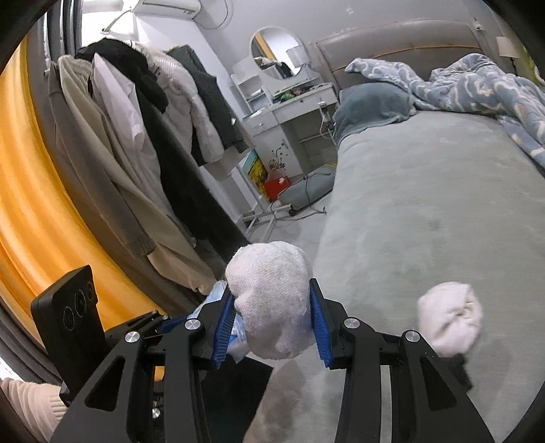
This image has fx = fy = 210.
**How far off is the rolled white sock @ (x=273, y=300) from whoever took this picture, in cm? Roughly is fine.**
9cm

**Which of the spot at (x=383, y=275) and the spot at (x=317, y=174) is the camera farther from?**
The spot at (x=317, y=174)

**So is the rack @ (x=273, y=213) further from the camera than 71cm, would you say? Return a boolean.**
True

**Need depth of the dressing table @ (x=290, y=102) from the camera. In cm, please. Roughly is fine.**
130cm

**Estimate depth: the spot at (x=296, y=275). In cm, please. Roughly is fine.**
10cm

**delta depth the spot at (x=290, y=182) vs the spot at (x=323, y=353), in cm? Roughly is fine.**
159cm

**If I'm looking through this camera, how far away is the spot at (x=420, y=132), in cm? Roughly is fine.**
47cm

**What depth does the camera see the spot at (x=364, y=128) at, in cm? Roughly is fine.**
71cm

